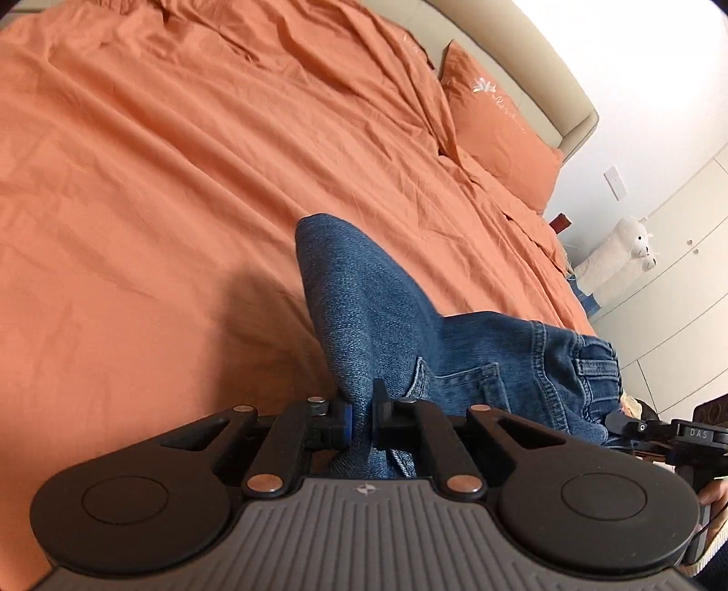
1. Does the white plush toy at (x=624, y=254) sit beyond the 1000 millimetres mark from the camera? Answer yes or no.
Yes.
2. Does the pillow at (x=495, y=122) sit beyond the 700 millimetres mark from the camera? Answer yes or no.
Yes.
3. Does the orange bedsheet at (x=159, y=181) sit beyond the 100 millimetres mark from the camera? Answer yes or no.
Yes.
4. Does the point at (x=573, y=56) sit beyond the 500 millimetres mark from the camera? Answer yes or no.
Yes.
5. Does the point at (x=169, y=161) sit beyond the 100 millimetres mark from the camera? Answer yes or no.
Yes.
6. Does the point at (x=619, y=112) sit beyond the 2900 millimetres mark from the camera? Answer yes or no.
No.
